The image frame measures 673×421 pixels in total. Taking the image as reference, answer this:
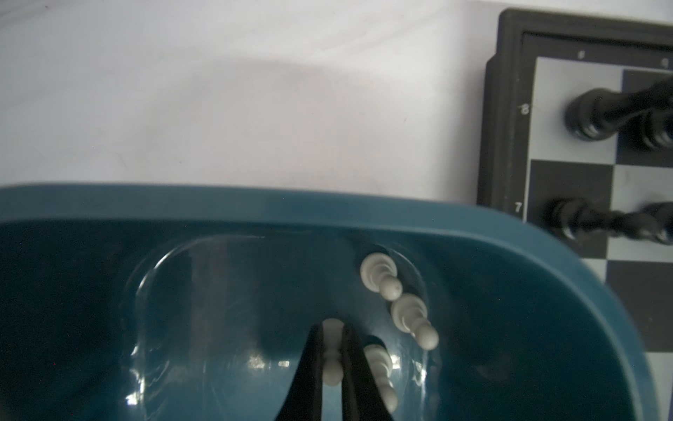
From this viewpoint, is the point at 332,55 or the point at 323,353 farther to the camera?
the point at 332,55

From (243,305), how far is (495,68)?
0.136 meters

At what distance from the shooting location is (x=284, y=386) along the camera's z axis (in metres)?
0.106

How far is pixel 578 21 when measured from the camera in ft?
0.294

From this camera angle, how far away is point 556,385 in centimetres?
6.1

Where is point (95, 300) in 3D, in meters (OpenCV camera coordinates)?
(-0.089, 0.033, 0.088)

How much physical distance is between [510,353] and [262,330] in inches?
3.64

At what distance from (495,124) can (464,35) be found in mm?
47

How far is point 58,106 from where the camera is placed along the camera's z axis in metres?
0.100

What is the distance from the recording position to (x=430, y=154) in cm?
10.9

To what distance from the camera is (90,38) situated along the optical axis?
100 millimetres

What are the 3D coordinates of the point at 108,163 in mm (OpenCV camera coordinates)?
(-97, -16, 102)

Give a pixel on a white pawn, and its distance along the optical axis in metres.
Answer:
[331,365], 0.085 metres

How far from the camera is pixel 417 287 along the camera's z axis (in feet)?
0.346

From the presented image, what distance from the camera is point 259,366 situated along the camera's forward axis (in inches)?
4.14

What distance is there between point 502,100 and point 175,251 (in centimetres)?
14.2

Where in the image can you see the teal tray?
(255, 204)
